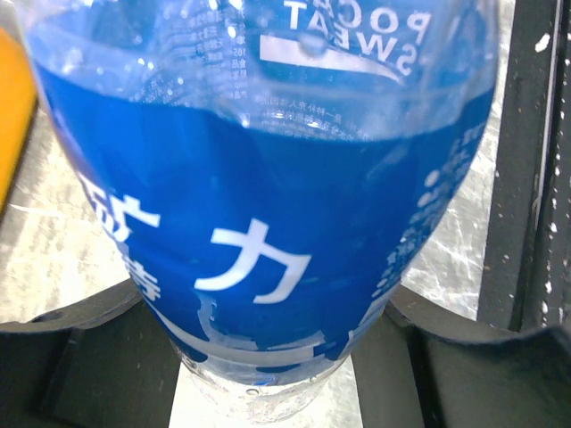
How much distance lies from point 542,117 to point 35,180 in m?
0.42

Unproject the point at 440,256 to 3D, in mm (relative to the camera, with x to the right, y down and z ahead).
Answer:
(105, 27, 234)

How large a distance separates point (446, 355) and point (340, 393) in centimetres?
19.6

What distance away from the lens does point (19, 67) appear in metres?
0.31

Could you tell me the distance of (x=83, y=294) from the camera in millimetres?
281

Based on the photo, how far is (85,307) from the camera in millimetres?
85

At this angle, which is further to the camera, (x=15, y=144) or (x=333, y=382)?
(x=15, y=144)

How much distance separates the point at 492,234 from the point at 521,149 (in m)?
0.06

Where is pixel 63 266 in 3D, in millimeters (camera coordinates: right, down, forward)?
(-185, 42, 291)

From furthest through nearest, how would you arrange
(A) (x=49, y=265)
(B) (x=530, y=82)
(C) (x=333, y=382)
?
1. (A) (x=49, y=265)
2. (B) (x=530, y=82)
3. (C) (x=333, y=382)

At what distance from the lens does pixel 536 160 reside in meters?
0.24

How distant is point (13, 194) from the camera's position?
319 millimetres

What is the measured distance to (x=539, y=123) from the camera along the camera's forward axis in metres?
0.24

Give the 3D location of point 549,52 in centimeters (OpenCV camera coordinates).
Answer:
(19.5, -12.1, 25.5)

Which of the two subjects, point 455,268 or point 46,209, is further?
point 46,209

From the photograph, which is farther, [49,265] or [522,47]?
[49,265]

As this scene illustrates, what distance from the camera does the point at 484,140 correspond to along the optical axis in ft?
0.80

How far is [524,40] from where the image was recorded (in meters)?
0.26

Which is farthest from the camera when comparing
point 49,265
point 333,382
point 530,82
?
point 49,265

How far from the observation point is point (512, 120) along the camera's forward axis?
248 millimetres

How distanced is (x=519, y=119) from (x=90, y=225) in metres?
0.34

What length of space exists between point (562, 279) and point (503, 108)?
123mm

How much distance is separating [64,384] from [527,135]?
0.961ft
